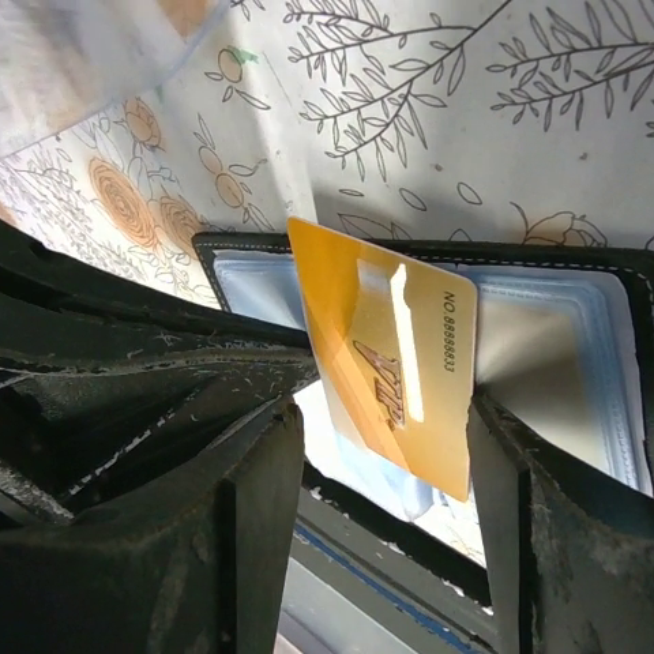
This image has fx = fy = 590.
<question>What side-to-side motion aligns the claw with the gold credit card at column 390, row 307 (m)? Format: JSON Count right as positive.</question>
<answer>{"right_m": 0.001}</answer>
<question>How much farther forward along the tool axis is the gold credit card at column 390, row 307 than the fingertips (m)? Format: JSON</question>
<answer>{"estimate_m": 0.017}</answer>
